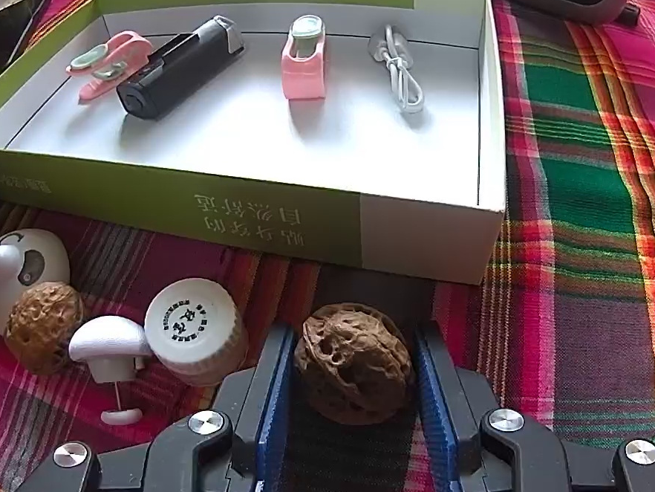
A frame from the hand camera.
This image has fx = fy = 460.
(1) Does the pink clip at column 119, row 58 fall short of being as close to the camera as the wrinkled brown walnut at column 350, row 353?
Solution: yes
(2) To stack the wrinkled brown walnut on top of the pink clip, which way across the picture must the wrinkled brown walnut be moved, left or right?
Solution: left
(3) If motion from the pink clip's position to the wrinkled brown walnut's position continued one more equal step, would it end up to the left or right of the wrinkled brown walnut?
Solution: right
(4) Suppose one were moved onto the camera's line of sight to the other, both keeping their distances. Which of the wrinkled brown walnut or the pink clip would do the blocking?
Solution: the wrinkled brown walnut
